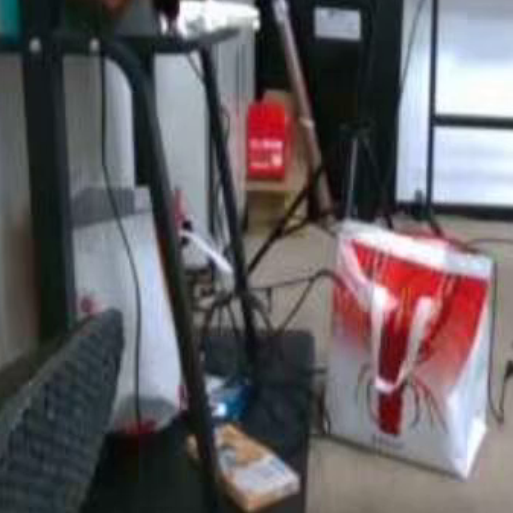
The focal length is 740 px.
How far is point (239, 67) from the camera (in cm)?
245.4
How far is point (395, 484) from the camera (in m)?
1.30
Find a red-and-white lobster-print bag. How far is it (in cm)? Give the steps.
Pixel: (411, 294)
Edge pixels: (331, 344), (487, 356)
Span in the image = sqrt((487 - 331)**2 + (356 - 344)**2) = 156 px
Physical span ~ 28.5 cm
Depth = focal length * physical span / span in the image = 740 * 28.5 / 156 = 135.2 cm
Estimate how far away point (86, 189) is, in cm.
120.0
